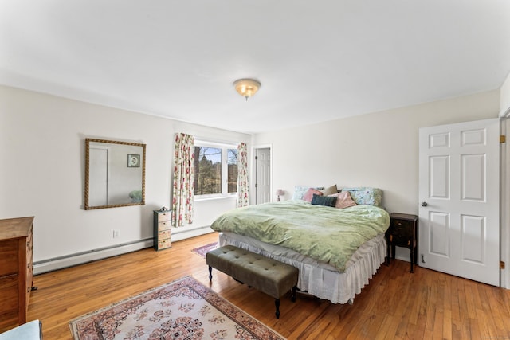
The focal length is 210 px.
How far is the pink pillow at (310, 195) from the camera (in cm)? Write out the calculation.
Endpoints: (302, 199), (318, 189)
Real span ≈ 36.0 cm
Span in the image = √((318 - 302)² + (199 - 189)²) = 19 px
Distance = focal length · real span / span in the image = 210 · 36.0 / 19 = 397.9 cm
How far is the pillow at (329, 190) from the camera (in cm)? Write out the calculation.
Endpoints: (321, 192), (337, 188)
Real span ≈ 30.7 cm
Span in the image = √((337 - 321)² + (192 - 188)²) = 16 px
Distance = focal length · real span / span in the image = 210 · 30.7 / 16 = 402.9 cm
